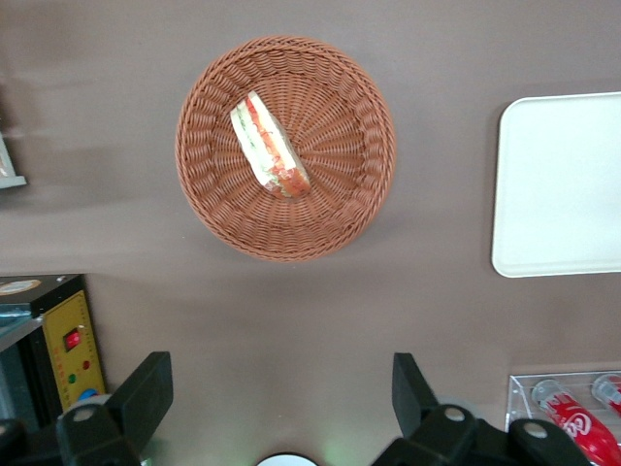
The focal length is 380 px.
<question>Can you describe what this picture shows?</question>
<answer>A robot's dark gripper jaws are over a grey surface with a wrapped item in a woven basket, a pale tray, a black and yellow machine, and red bottles in a clear container.</answer>
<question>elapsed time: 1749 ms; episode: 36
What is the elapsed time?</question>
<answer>The elapsed time is 1749 ms.</answer>
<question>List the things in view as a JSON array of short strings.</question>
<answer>["woven basket", "wrapped sandwich", "white tray", "black and yellow machine", "red bottles", "clear container", "black gripper jaws"]</answer>
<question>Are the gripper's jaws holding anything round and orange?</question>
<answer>No, the gripper's jaws are not holding anything like that.</answer>
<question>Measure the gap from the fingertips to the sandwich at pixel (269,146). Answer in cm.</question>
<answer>32.9 centimeters.</answer>
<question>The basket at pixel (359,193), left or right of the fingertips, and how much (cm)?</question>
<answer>8.0 centimeters right.</answer>
